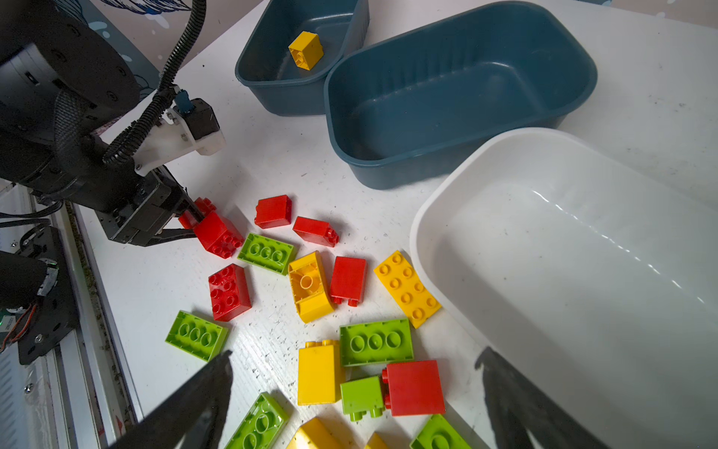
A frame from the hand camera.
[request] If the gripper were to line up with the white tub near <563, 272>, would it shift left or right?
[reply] right
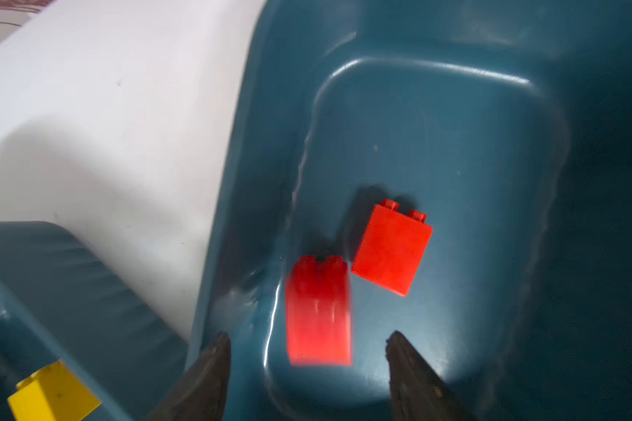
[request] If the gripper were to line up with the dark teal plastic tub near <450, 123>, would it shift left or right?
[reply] right
